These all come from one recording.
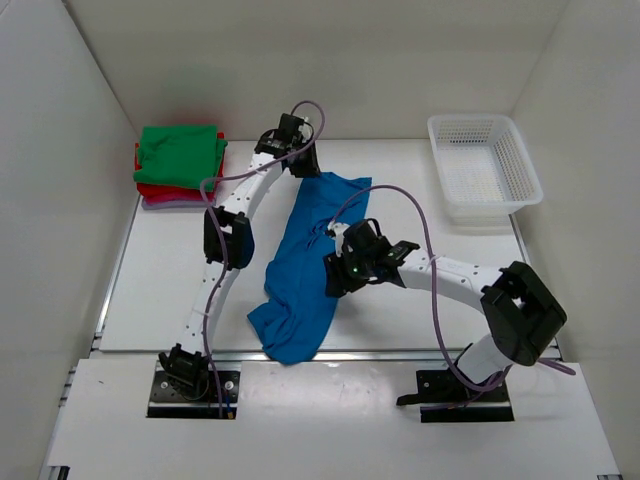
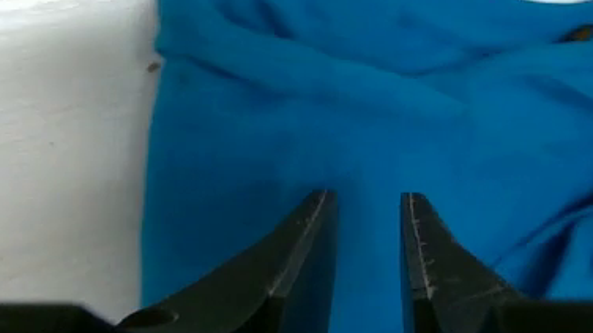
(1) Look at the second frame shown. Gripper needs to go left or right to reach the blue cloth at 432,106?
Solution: right
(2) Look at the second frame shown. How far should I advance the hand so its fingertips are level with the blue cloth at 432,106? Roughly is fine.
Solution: 5 cm
